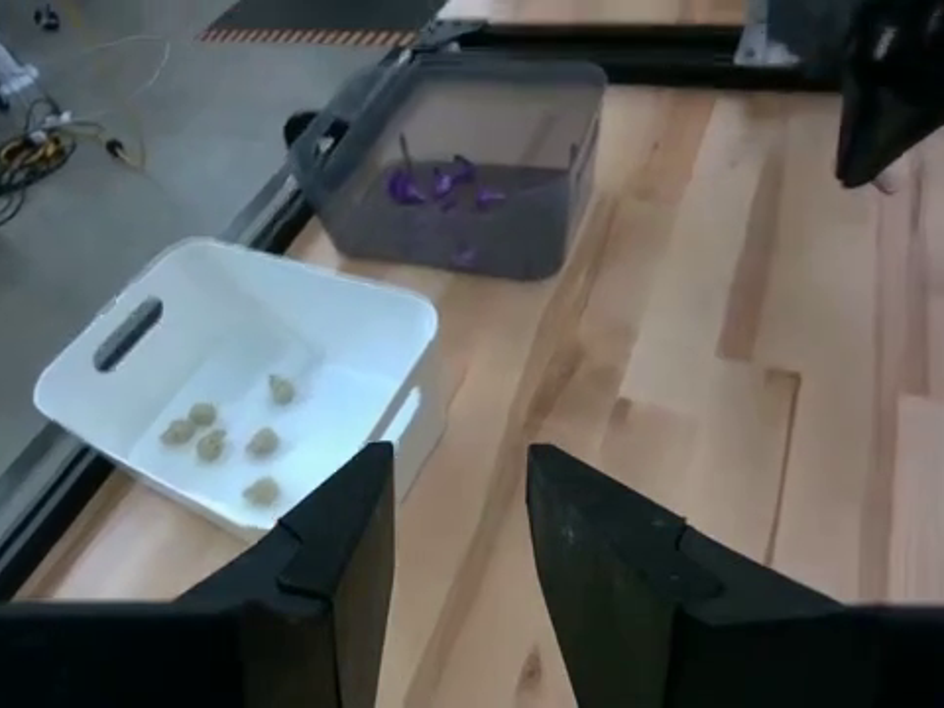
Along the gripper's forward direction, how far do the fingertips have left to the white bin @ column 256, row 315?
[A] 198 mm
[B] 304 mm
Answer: B
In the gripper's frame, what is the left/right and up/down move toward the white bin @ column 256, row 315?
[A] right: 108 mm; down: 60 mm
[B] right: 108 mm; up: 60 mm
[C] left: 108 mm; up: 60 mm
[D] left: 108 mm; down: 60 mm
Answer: D
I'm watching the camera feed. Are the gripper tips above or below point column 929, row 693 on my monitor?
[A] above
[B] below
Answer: A
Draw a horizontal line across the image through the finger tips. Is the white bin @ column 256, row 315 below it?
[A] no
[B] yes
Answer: A
